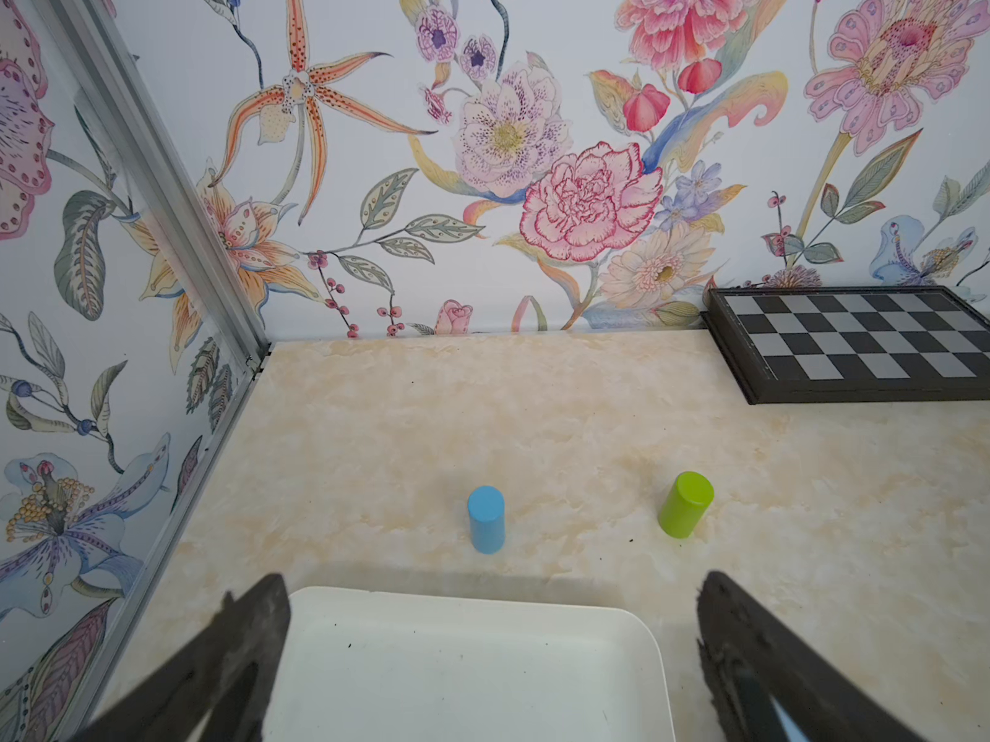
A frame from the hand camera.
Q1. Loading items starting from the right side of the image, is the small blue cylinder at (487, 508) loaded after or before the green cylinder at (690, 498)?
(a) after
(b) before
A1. (a) after

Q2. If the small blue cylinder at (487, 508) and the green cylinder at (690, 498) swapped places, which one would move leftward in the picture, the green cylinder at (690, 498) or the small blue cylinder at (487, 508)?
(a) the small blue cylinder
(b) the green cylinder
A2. (b) the green cylinder

